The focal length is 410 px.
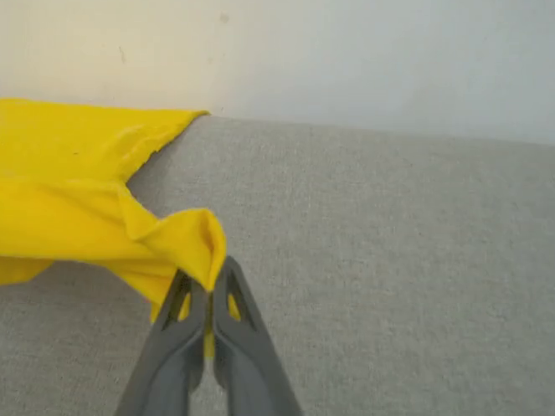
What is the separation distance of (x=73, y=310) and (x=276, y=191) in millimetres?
162

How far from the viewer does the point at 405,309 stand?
246mm

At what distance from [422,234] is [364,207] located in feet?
0.136

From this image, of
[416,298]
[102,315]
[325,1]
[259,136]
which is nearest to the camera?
[102,315]

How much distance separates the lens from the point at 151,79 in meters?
0.501

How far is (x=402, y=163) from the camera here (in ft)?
1.179

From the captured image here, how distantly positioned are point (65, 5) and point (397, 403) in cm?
49.1

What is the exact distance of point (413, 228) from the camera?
0.298 meters

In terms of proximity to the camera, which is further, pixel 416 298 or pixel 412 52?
pixel 412 52

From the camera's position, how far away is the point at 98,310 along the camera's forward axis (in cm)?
21.4

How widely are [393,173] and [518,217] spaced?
9.1 cm

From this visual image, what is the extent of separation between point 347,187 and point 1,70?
470 millimetres

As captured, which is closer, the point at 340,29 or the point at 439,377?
the point at 439,377

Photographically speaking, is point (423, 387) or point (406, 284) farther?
point (406, 284)

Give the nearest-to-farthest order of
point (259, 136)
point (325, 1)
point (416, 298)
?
point (416, 298)
point (259, 136)
point (325, 1)

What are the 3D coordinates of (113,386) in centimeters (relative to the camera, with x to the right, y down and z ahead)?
(-7.8, 8.6, 18.7)

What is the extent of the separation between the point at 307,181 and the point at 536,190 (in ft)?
0.601

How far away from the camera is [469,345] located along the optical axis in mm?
235

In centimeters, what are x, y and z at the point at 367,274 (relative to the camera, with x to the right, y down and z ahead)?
(5.3, 4.0, 26.1)

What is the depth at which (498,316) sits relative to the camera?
0.827 feet

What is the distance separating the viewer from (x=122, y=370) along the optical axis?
0.193 m

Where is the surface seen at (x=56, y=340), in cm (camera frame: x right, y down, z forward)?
(-11.4, 6.9, 19.8)

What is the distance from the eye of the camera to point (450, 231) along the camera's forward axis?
30.1cm
